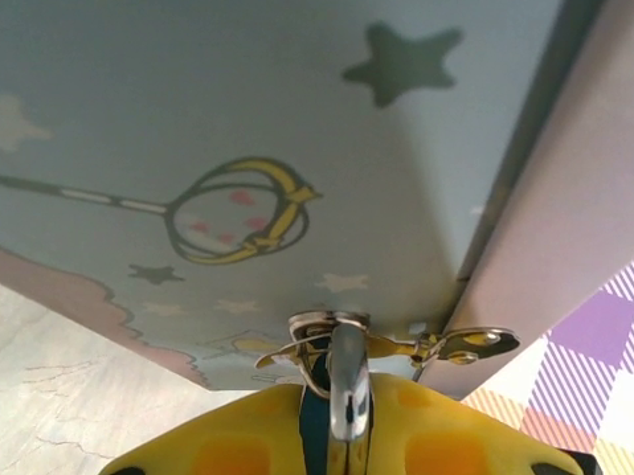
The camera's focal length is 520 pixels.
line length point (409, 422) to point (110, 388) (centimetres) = 16.4
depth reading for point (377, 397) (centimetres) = 8.1
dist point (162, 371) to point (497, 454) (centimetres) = 20.1
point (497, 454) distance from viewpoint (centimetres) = 6.5
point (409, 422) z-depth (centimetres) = 7.3
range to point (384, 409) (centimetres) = 7.9
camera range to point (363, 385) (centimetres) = 6.5
